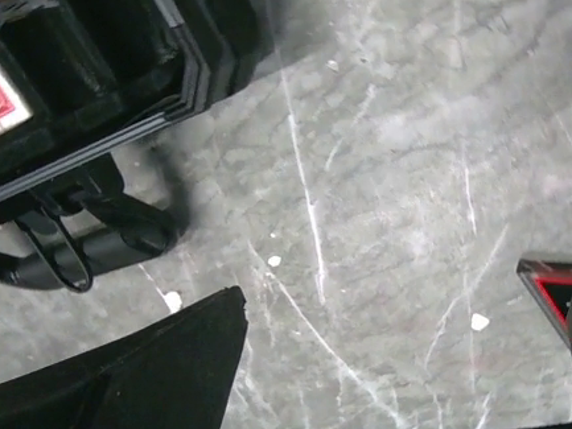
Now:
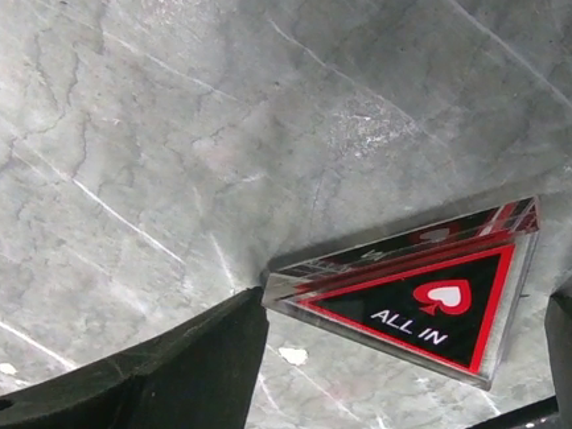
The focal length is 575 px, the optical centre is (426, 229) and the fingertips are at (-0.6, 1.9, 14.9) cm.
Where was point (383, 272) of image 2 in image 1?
out of view
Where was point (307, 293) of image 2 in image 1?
[542, 276]
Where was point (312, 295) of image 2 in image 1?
[545, 278]
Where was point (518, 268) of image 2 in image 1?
out of view
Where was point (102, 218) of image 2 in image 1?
[458, 191]
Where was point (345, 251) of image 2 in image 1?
[571, 262]
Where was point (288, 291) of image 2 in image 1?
[530, 271]
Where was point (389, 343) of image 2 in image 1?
[560, 331]
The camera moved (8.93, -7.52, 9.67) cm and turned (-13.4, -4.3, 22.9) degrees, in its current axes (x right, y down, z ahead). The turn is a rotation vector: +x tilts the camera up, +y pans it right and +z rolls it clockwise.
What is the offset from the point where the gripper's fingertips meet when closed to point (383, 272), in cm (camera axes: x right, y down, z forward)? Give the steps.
In image 1: out of view, so can't triangulate
Depth by eye ≈ 13.4 cm
Right of the camera = (x − centre x) × depth / focal length = (383 − 426) × 13.4 / 575 = -1.0 cm
Down from the camera = (y − centre y) × depth / focal length = (272 − 229) × 13.4 / 575 = 1.0 cm
Offset = (right, down, depth) − fingertips = (-1.0, 1.0, 13.4) − (-0.6, 1.9, 14.9) = (-0.4, -0.9, -1.5) cm
If I closed now, would that point be between the fingertips? maybe
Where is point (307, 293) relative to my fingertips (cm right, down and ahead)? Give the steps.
In image 1: (542, 276)
Lens distortion: small
With the camera's turn undone = (542, 276) rotated by (13.4, 4.3, -22.9) degrees = (572, 84)
Disparity in x = 572 − 307 = 265 px
Pixels from centre = 572 − 426 = 146 px
Depth = (focal length × move right − pixels from centre × move ahead) / disparity = (575 × 8.93 − 146 × 9.67) / 265 = (5134.75 − 1411.82) / 265 = 3722.93 / 265 = 14.0 cm
Right of the camera = (x − centre x) × depth / focal length = (307 − 426) × 14.0 / 575 = -2.9 cm
Down from the camera = (y − centre y) × depth / focal length = (293 − 229) × 14.0 / 575 = 1.6 cm
Offset = (right, down, depth) − fingertips = (-2.9, 1.6, 14.0) − (-0.6, 1.9, 14.9) = (-2.3, -0.3, -0.9) cm
If I closed now, would that point be between the fingertips? maybe
